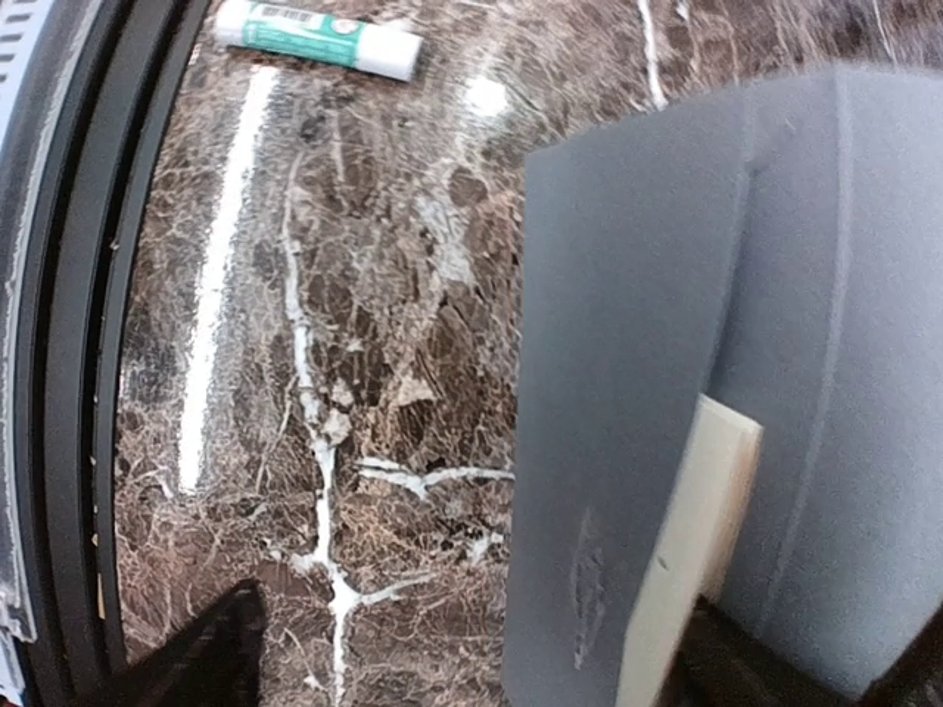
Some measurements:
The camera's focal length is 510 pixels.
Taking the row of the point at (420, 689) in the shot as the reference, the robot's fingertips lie above it.
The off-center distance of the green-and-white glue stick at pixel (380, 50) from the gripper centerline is 30 mm left.
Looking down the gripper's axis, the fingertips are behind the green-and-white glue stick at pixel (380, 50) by 138 mm.
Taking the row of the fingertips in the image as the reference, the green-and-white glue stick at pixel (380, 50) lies above it.
